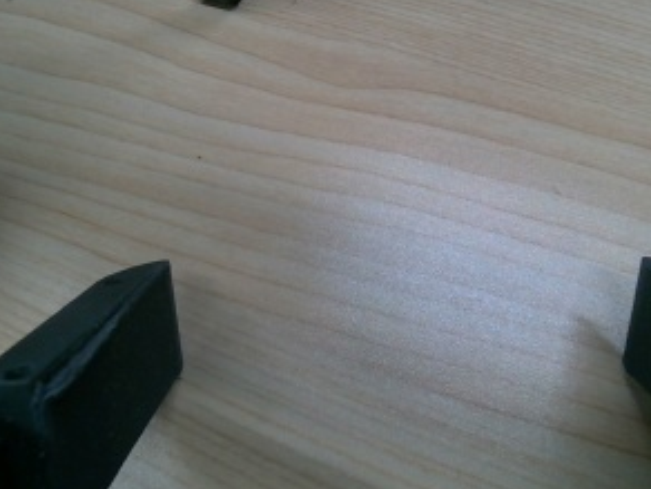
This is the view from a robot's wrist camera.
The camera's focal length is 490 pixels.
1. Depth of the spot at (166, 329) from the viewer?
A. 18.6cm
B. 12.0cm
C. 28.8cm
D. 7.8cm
D
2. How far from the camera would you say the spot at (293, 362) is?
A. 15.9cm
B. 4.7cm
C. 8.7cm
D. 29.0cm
C
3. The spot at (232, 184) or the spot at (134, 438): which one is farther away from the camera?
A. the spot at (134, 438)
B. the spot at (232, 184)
B
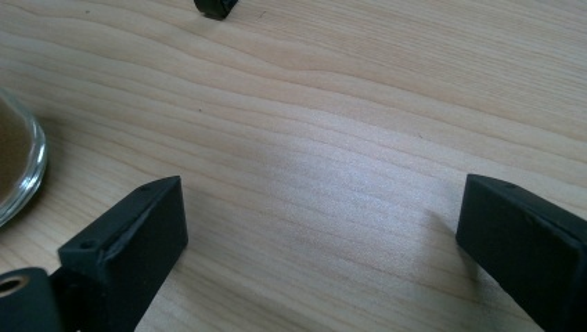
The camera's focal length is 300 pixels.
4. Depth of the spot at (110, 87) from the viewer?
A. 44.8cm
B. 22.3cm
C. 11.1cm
C
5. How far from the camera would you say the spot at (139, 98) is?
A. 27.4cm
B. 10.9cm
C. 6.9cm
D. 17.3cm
B
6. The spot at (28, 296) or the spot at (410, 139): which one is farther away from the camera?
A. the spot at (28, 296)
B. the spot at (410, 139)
B
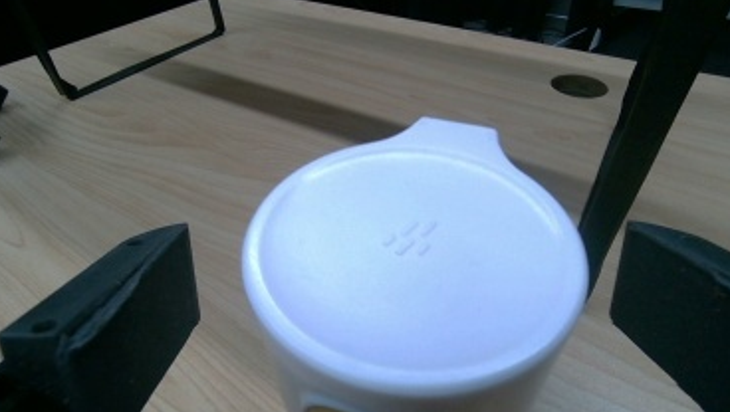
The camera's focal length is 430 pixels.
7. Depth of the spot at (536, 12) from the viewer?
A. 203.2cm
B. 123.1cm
A
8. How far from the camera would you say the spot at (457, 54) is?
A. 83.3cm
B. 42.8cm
B
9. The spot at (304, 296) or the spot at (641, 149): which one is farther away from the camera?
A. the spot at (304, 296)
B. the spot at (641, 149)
B
